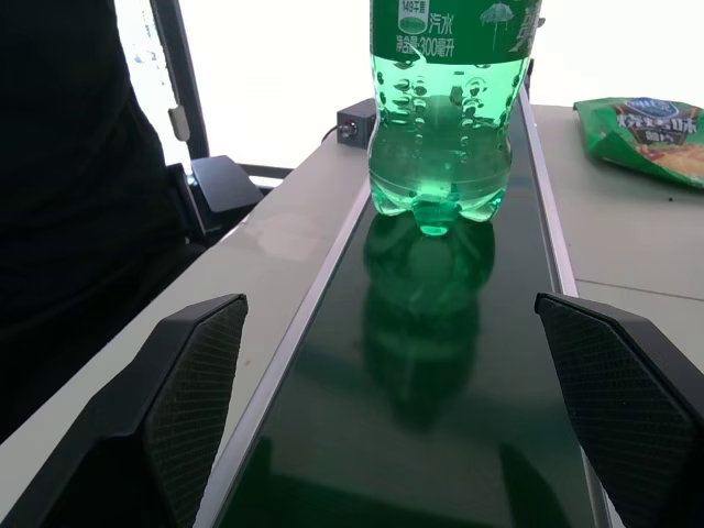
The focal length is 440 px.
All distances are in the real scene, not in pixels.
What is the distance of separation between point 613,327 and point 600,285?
0.211 metres

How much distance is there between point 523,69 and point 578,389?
121 millimetres

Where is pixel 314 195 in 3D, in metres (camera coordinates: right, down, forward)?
(-0.030, -0.060, 0.367)

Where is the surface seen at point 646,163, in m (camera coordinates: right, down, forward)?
(0.251, -0.087, 0.363)

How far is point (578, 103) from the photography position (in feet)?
1.591

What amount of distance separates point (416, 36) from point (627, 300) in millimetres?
196

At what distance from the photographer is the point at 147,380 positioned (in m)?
0.063

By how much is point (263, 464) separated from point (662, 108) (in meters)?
0.525

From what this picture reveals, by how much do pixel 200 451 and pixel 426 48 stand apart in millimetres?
140

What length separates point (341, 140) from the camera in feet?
1.557

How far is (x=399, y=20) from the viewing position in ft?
0.480

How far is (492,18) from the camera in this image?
13.8 cm

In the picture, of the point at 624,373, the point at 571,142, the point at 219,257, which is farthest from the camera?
the point at 571,142

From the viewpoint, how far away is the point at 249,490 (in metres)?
0.095

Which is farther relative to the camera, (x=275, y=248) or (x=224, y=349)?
(x=275, y=248)

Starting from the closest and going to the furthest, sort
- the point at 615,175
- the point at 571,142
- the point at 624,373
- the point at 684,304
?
the point at 624,373 → the point at 684,304 → the point at 615,175 → the point at 571,142

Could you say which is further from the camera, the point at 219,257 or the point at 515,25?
the point at 219,257

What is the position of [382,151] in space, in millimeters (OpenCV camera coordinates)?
(13, -48, 183)

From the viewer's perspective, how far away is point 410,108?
16.8cm

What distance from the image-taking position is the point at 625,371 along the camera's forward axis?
6.9cm

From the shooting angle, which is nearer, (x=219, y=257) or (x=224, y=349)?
(x=224, y=349)

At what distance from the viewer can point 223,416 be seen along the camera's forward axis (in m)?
0.086
